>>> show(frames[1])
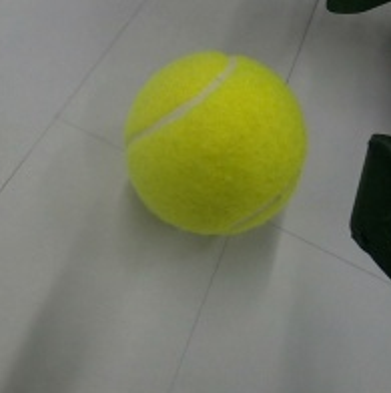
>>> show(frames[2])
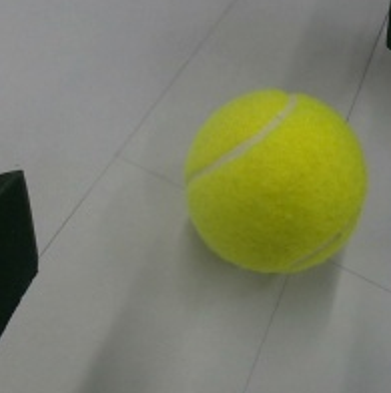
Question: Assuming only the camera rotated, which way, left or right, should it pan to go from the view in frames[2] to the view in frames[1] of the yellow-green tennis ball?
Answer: right

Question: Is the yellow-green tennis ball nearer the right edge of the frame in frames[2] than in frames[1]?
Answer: yes

